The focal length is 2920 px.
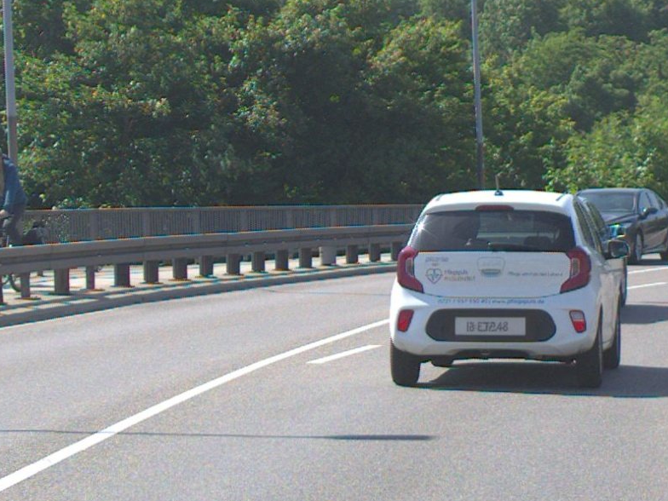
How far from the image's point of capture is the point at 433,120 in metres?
67.5

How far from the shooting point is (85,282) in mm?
36308

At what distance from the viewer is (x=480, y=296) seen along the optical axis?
21.4 metres

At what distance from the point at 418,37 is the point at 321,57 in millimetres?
2633

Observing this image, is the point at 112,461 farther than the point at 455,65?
No

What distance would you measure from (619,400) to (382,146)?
46.8 metres

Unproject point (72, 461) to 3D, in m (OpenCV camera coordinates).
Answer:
(-1.40, 1.12, 15.66)

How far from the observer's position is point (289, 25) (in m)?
66.1

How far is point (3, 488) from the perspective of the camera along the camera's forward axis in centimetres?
1426

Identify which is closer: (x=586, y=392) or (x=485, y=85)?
(x=586, y=392)

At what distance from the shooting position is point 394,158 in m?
66.5

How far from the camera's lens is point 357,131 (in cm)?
6709

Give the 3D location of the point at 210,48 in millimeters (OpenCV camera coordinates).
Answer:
(-2754, -4479, 64940)

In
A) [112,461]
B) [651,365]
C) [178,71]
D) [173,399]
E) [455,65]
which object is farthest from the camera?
[455,65]

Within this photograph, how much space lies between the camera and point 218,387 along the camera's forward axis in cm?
2138

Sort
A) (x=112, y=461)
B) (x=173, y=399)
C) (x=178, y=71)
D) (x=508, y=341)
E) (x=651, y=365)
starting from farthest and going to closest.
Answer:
(x=178, y=71) → (x=651, y=365) → (x=508, y=341) → (x=173, y=399) → (x=112, y=461)

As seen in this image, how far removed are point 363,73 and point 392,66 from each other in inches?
27.6

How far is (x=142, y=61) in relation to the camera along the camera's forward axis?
6846 cm

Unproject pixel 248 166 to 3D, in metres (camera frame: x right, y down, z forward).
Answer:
(-1.87, -1.81, 63.58)

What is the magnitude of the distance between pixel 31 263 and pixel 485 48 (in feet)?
127

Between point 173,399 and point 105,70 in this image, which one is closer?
point 173,399

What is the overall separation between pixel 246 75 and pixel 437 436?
161 feet

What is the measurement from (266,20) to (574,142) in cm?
1670
